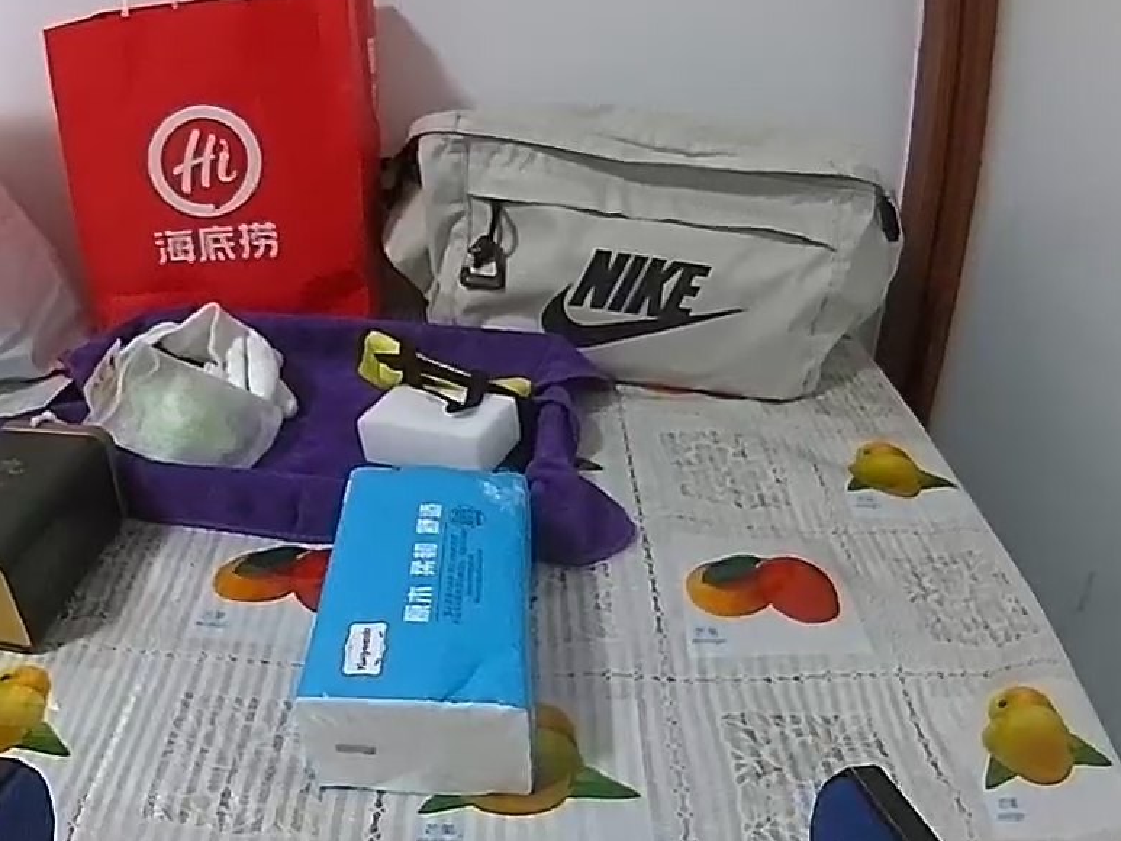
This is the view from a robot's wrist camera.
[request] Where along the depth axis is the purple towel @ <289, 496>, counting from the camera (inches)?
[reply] around 19.0 inches
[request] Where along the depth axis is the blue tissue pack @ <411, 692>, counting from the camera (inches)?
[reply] around 12.9 inches
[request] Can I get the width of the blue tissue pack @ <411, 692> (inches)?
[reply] around 3.4 inches
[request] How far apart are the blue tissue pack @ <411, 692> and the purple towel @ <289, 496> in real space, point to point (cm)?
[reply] around 18.6 centimetres
